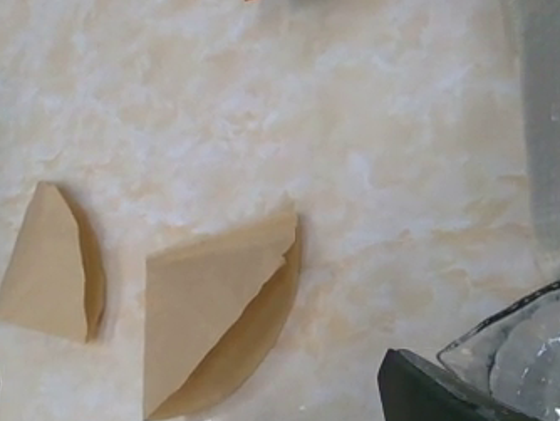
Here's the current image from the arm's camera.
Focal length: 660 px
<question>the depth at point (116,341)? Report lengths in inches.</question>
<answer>17.0</answer>
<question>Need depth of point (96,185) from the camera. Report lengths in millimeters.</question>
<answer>486</answer>
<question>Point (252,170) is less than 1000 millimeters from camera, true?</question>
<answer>Yep.</answer>
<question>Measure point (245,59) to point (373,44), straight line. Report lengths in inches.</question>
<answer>3.5</answer>
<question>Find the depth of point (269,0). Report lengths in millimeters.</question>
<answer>476</answer>
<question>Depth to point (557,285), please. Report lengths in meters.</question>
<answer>0.248</answer>
